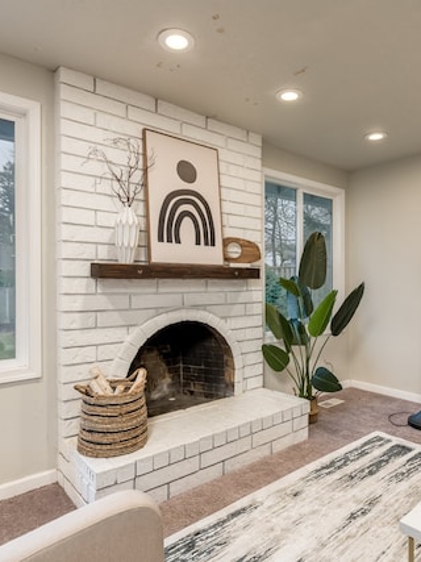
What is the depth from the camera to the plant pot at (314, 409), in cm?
321.9
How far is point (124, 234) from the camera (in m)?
2.293
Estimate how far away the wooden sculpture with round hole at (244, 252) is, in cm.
298.0
